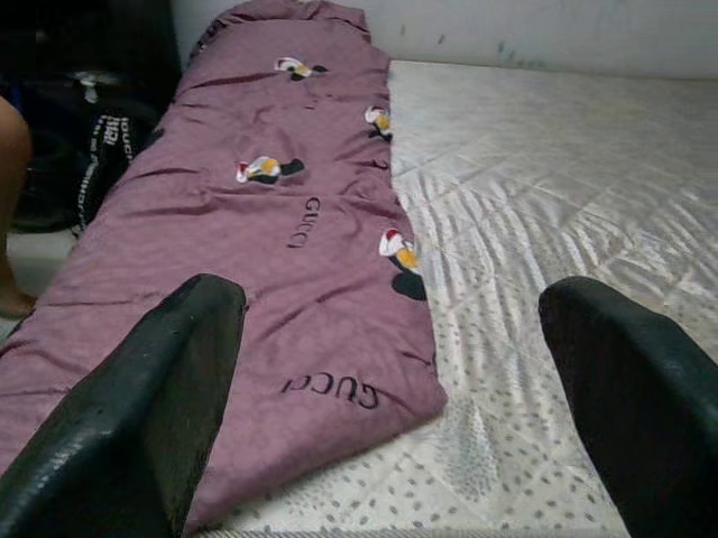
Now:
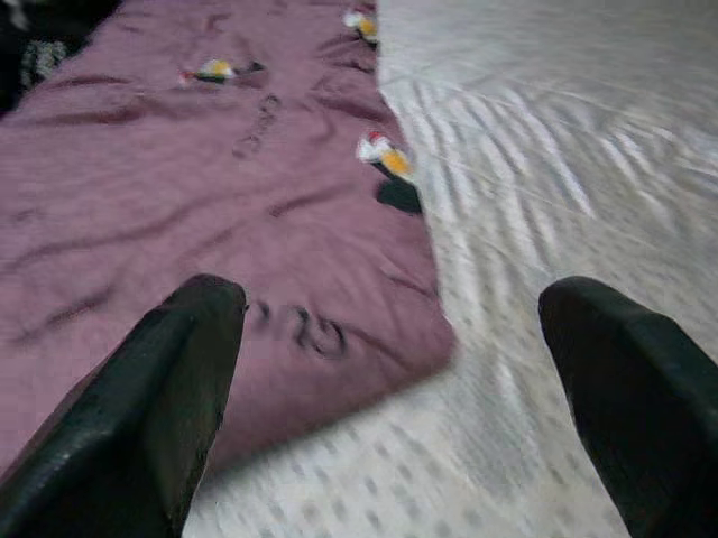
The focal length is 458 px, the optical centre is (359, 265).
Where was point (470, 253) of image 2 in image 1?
[459, 330]
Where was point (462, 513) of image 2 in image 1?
[447, 509]
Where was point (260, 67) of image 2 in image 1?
[300, 163]
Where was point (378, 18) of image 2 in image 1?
[391, 107]
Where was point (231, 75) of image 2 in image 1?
[279, 173]
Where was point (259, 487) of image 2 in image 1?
[324, 490]
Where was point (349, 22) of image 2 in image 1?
[369, 119]
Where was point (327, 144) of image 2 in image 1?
[356, 240]
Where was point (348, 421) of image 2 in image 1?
[377, 450]
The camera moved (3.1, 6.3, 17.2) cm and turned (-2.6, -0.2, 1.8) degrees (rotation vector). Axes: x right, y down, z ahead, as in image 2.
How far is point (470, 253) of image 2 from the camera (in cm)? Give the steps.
In image 1: (459, 330)
Lens distortion: small
With the camera's turn undone = (459, 330) rotated by (2.6, 0.2, -1.8) degrees = (462, 306)
Shift in y = 306 - 253 = 53 px
Pixels from centre = 306 - 265 = 41 px
Depth = (focal length × move down - pixels from centre × move ahead) / shift = (458 × 6.3 - 41 × 17.2) / 53 = (2885.4 - 705.2) / 53 = 2180.2 / 53 = 41.1 cm
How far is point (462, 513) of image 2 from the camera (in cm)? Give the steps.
In image 1: (447, 509)
Lens distortion: small
With the camera's turn undone = (447, 509) rotated by (2.6, 0.2, -1.8) degrees = (454, 480)
Shift in y = 480 - 513 = -33 px
Pixels from centre = 480 - 265 = 215 px
Depth = (focal length × move down - pixels from centre × move ahead) / shift = (458 × 6.3 - 215 × 17.2) / (-33) = (2885.4 - 3698) / (-33) = -812.6 / (-33) = 24.6 cm
